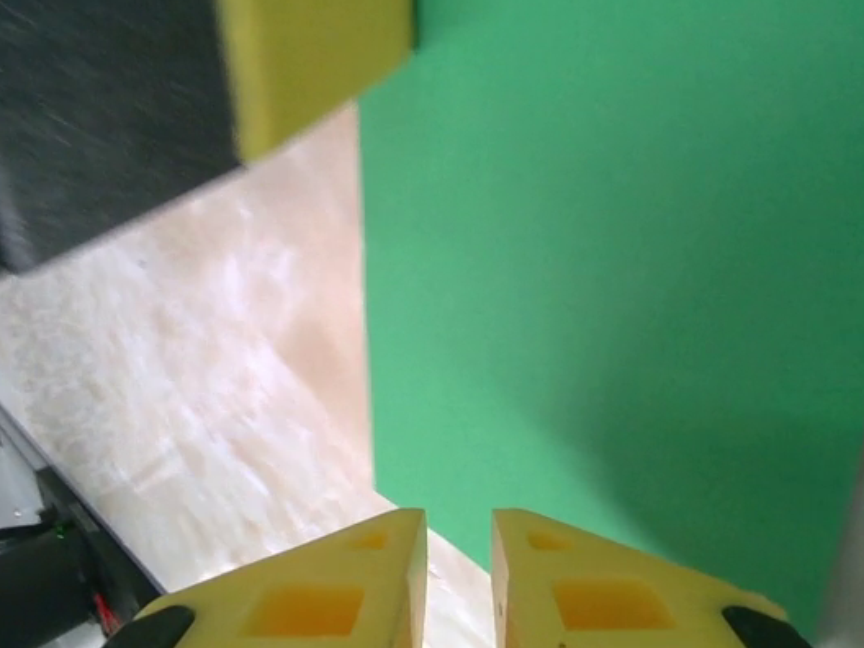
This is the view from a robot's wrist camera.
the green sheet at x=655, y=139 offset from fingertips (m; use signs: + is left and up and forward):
(-0.026, 0.054, 0.017)
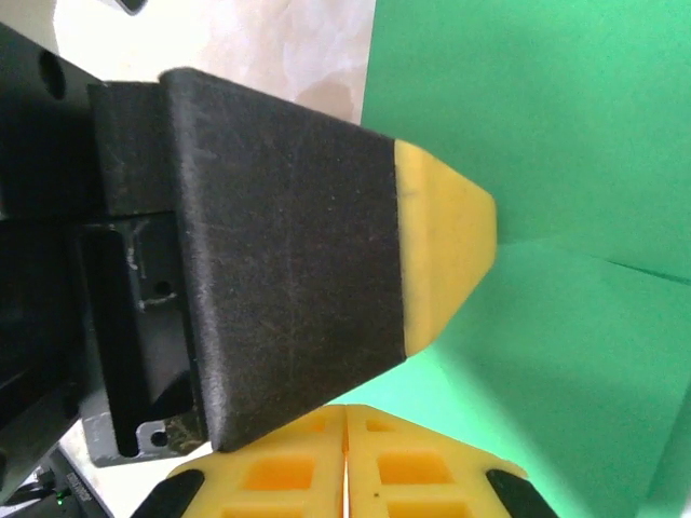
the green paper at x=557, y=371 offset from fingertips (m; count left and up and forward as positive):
(-0.048, 0.008, 0.007)
